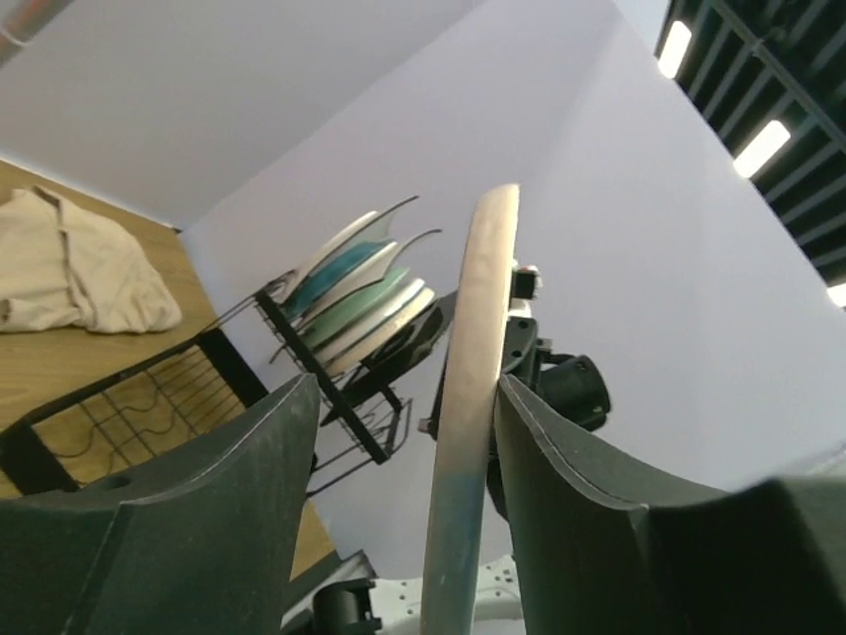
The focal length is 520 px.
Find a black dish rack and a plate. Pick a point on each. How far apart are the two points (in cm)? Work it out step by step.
Black dish rack: at (142, 410), depth ≈ 65.1 cm
Plate: at (384, 334), depth ≈ 62.3 cm
Offset in the image plane ≈ 32.4 cm
Depth offset = 65.1 - 62.3 = 2.8 cm
Straight-line distance = √(offset in the image plane² + depth offset²) = √(32.4² + 2.8²) = 32.5 cm
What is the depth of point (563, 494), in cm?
7.5
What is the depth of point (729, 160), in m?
0.879
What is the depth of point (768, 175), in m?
2.701
